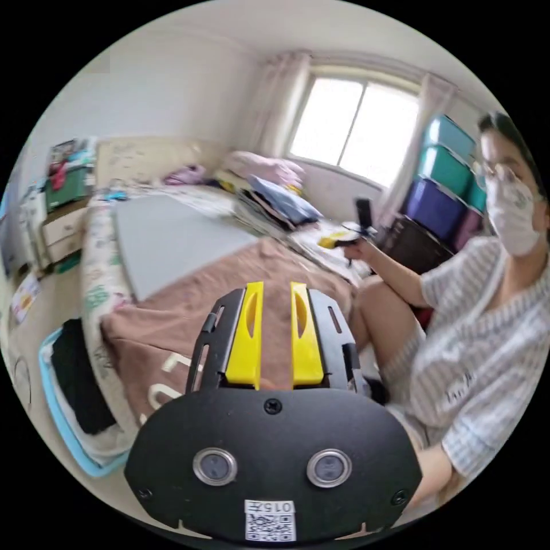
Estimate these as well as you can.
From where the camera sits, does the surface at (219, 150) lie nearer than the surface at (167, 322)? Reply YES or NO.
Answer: NO
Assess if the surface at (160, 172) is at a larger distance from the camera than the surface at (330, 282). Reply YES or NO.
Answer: YES
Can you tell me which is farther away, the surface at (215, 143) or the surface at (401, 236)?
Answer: the surface at (215, 143)
